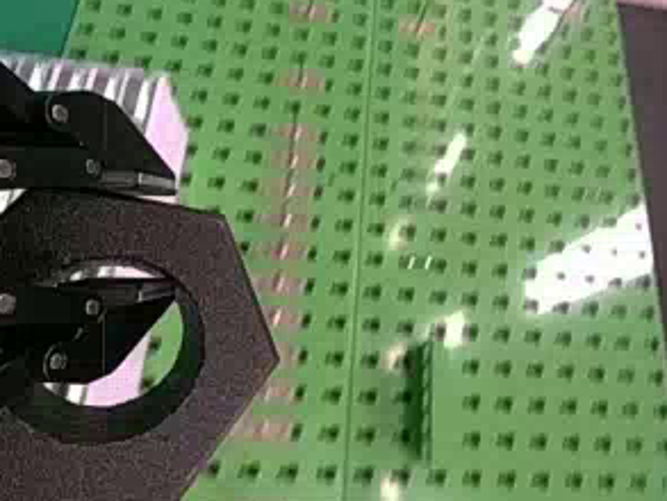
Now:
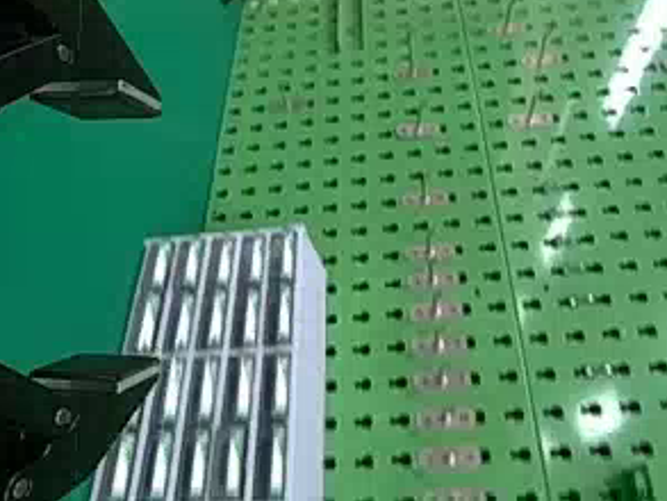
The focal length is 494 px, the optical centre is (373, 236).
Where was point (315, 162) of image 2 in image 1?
[197, 19]
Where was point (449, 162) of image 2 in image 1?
[333, 48]
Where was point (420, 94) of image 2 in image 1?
out of view
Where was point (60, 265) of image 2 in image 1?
out of view
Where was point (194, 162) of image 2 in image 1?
out of view
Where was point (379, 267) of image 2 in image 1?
[243, 138]
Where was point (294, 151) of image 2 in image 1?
[176, 1]
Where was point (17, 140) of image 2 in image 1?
out of view
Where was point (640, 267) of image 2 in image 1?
[478, 184]
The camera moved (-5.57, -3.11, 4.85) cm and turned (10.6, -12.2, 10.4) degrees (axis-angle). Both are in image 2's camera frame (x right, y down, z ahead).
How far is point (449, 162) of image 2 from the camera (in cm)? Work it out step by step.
In image 1: (333, 48)
Lens distortion: small
Corrected for the turn = (333, 48) rotated by (-10.6, 12.2, -10.4) degrees = (414, 147)
Disparity in x = 414 − 449 = -35 px
Pixels from centre = 414 − 373 = 41 px
Depth = (focal length × move right − pixels from centre × move ahead) / disparity = (494 × (-5.57) − 41 × 4.85) / (-35) = (-2751.58 − 198.85) / (-35) = -2950.43 / (-35) = 84.3 cm
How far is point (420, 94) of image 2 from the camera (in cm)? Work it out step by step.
In image 1: out of view, so can't triangulate
Depth ≈ 93.8 cm
